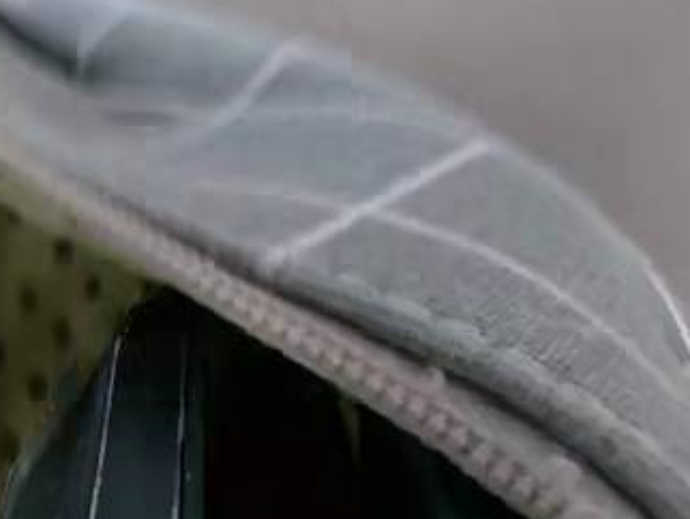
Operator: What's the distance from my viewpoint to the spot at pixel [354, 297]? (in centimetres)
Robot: About 6.2 cm.
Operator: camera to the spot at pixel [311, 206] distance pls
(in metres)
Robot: About 0.074 m.
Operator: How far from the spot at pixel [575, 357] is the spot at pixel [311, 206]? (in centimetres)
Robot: About 2.4 cm.
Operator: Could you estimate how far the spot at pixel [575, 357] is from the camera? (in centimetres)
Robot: About 6.5 cm.
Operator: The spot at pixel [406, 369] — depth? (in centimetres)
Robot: About 6.0 cm.
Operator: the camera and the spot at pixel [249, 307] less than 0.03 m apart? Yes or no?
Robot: No.
